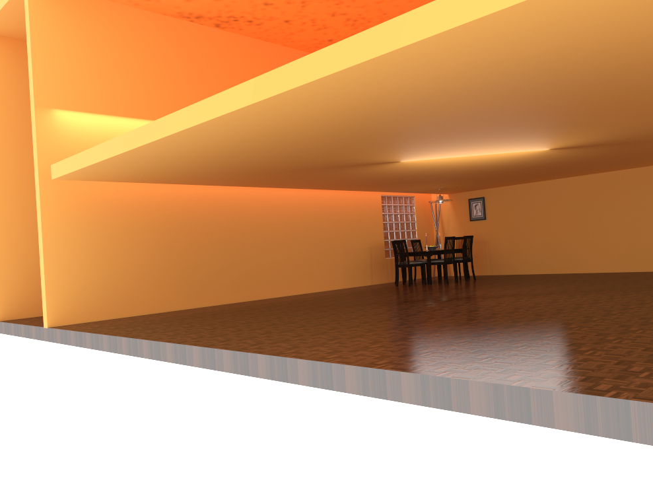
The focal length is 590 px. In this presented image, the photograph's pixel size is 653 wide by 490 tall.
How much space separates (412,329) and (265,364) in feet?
4.36

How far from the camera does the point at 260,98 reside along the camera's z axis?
3924 millimetres

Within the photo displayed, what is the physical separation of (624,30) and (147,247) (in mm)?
6401

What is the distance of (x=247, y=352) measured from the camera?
4.15 m

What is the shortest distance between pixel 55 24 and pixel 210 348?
5.12m

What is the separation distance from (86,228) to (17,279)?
211 centimetres

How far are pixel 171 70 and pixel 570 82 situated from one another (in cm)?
598

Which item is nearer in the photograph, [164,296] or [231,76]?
[164,296]

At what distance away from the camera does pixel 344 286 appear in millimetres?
10563

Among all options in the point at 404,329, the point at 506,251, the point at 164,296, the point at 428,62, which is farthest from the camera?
the point at 506,251

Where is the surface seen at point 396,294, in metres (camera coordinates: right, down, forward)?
(1.01, 0.71, 8.48)

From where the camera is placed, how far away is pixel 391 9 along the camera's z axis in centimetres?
866

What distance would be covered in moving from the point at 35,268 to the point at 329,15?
583 cm

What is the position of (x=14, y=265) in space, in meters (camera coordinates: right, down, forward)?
(-4.59, 0.31, 8.61)

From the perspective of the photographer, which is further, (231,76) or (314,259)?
(314,259)

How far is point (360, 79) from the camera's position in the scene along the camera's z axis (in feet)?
11.8

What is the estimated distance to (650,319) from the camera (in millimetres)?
4398

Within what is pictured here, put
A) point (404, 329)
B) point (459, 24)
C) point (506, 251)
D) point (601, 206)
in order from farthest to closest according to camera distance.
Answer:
point (506, 251) → point (601, 206) → point (404, 329) → point (459, 24)

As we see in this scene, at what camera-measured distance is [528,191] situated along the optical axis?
36.1 ft

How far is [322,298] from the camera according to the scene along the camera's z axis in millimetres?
8550

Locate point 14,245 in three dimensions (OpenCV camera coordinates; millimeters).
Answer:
(-4607, 5, 8619)

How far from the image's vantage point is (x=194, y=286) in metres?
8.40
